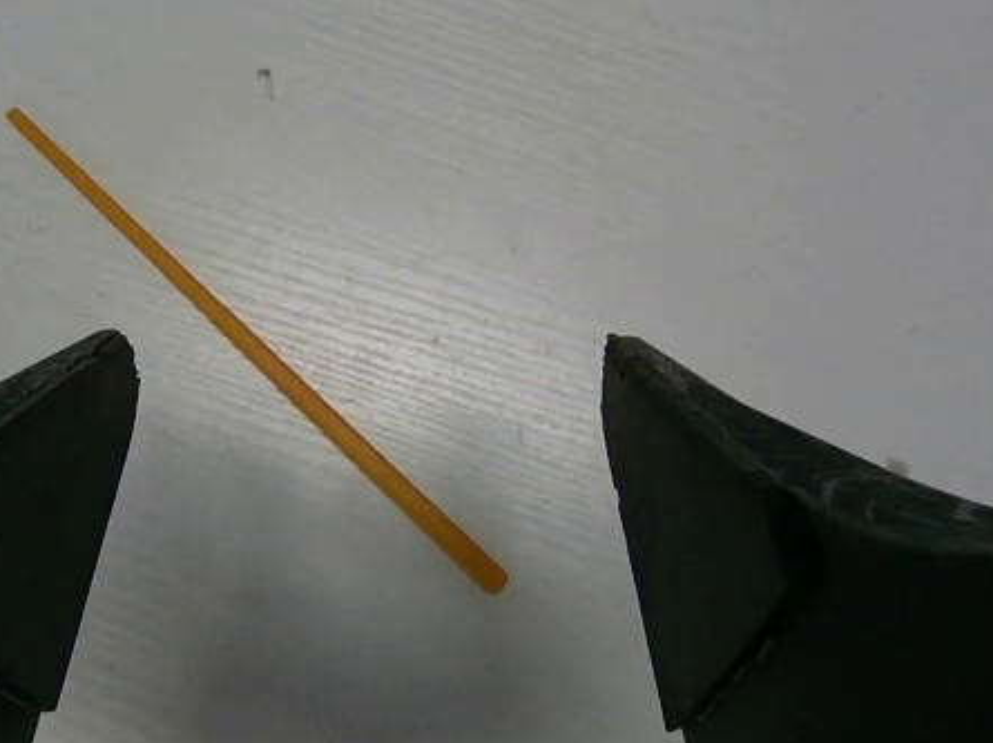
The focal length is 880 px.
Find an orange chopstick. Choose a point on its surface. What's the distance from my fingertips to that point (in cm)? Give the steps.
Where the fingertips would meet: at (364, 355), depth ≈ 14.9 cm
Orange chopstick: at (257, 351), depth ≈ 23.7 cm
Forward = object depth - fingertip depth = 23.7 - 14.9 = 8.8 cm
Right of the fingertips ≈ -3.2 cm
Down from the fingertips ≈ 0.9 cm
Distance = sqrt(forward^2 + right^2 + down^2) = sqrt(8.8^2 + (-3.2)^2 + 0.9^2) = 9.4 cm
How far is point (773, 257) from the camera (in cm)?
24.6
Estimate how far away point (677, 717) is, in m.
0.108
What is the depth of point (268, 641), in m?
0.220
